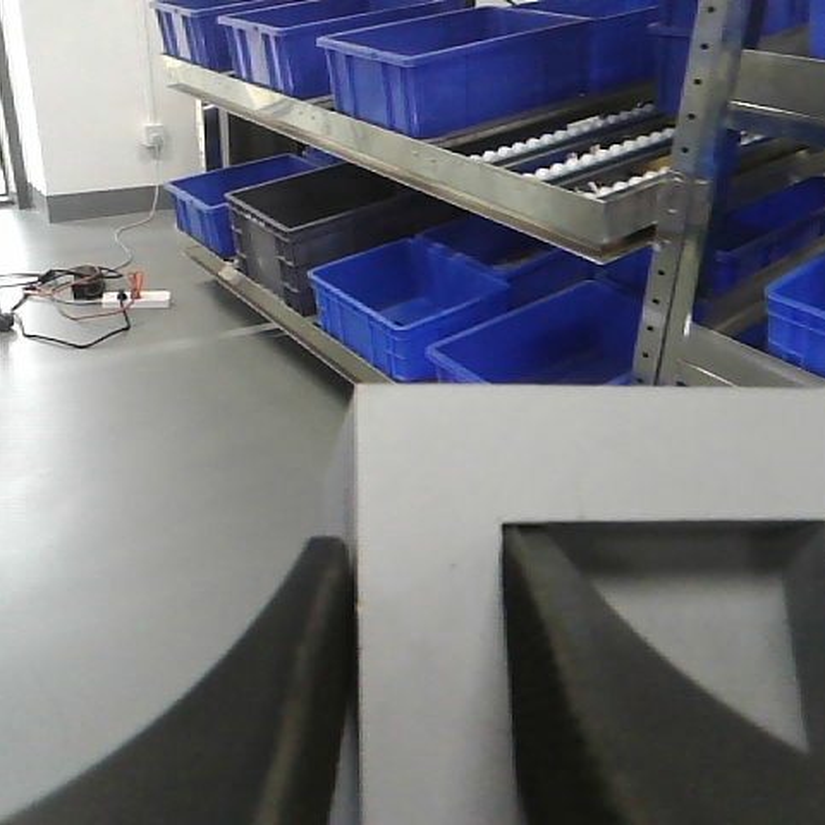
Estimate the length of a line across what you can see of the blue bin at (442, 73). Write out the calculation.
Real size ≈ 53.2 cm
Edges: (334, 95), (585, 46)
Size in the image = √((585 − 334)² + (95 − 46)²) = 256 px
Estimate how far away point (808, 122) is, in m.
1.120
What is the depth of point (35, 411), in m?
2.156
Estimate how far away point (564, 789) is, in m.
0.082
